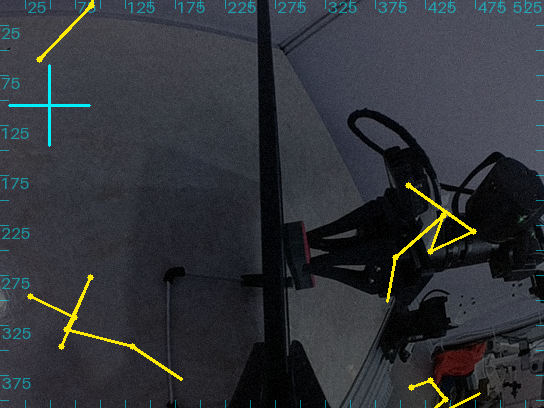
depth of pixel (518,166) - 20.9 cm
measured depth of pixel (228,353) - 31.0 cm
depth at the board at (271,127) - 9.8 cm
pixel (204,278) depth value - 32.9 cm
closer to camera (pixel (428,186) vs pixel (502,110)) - pixel (428,186)
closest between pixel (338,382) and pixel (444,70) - pixel (338,382)
